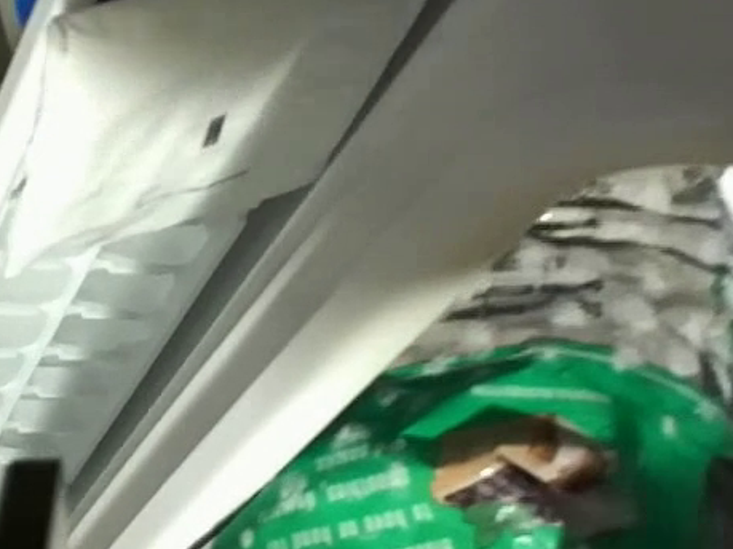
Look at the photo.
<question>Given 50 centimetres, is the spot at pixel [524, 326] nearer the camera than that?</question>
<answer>Yep</answer>
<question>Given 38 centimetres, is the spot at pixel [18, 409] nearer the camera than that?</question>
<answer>Nope</answer>
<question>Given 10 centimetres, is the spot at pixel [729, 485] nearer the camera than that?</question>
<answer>Nope</answer>
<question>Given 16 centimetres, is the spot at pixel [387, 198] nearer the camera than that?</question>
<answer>Nope</answer>
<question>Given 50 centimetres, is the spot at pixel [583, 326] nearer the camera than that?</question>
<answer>Yep</answer>
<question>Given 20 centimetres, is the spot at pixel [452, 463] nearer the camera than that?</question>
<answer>Nope</answer>
